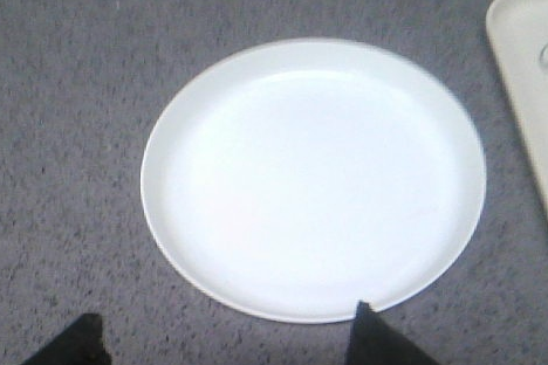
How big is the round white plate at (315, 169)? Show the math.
True size ≈ 18.1 cm
Edges: (141, 180), (484, 180)
Size in the image = 484 - 141 = 343 px
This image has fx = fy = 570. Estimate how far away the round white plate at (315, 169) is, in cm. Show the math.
Distance = focal length * true size / size in the image = 570 * 18.1 / 343 = 30.1 cm
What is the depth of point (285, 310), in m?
0.289
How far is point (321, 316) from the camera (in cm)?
28.3
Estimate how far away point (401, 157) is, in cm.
32.7
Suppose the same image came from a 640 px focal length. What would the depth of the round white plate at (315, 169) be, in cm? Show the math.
Distance = focal length * true size / size in the image = 640 * 18.1 / 343 = 33.8 cm
